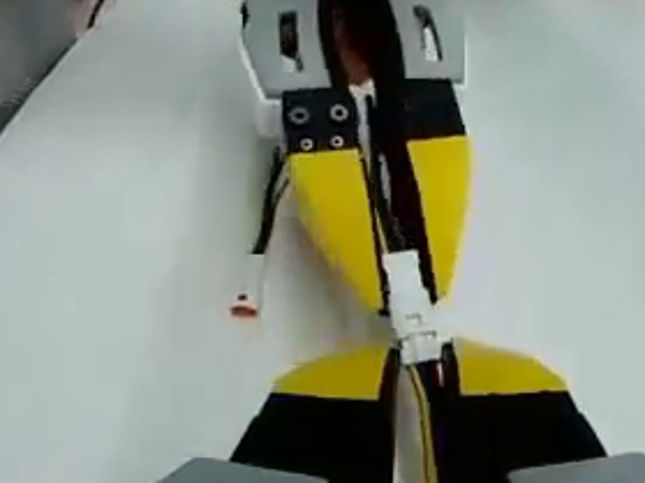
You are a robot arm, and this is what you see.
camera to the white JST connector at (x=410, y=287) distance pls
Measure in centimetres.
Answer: 13.6 centimetres
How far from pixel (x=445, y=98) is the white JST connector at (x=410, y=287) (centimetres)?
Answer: 6.2 centimetres
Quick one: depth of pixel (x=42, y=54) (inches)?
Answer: 11.7 inches
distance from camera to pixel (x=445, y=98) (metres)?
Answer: 0.148 metres
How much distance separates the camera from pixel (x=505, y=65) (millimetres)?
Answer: 334 millimetres
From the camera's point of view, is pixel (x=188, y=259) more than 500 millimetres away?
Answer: no
